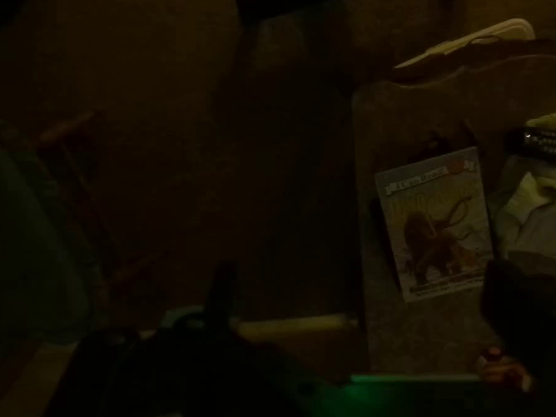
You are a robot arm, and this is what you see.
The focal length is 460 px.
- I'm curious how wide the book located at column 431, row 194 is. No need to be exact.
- 152 millimetres
